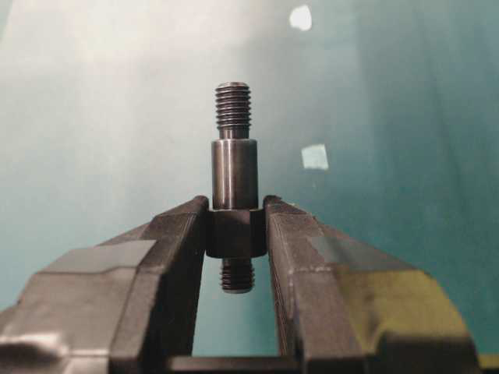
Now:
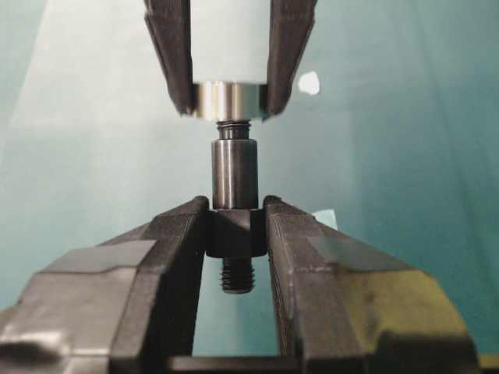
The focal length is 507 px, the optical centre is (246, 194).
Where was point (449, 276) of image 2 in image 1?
[437, 210]
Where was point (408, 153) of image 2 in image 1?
[400, 89]
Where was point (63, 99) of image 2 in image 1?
[49, 37]
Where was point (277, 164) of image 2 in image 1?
[267, 102]
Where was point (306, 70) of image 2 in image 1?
[298, 5]
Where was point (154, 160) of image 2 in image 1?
[144, 99]
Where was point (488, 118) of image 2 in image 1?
[481, 54]
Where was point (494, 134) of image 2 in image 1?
[487, 69]
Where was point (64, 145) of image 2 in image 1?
[51, 84]
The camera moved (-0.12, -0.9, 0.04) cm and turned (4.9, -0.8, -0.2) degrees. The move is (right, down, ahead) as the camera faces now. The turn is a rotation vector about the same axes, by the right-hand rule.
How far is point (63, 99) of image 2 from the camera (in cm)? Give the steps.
In image 1: (49, 37)
Lens distortion: small
With the camera's turn undone = (49, 37) rotated by (-4.9, 0.8, 0.2) degrees = (62, 83)
Disparity in y = 83 - 99 = -16 px
Pixels from centre = 83 - 194 = -111 px
Depth = (focal length · move down - pixels from centre · move ahead) / disparity = (507 · (-0.9) - (-111) · 0.04) / (-16) = (-456.3 - (-4.44)) / (-16) = -451.86 / (-16) = 28.2 cm
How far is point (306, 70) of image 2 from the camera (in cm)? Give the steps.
In image 1: (298, 5)
Lens distortion: small
With the camera's turn undone = (298, 5) rotated by (-4.9, 0.8, 0.2) degrees = (304, 53)
Disparity in y = 53 - 70 = -17 px
Pixels from centre = 53 - 194 = -141 px
Depth = (focal length · move down - pixels from centre · move ahead) / disparity = (507 · (-0.9) - (-141) · 0.04) / (-17) = (-456.3 - (-5.64)) / (-17) = -450.66 / (-17) = 26.5 cm
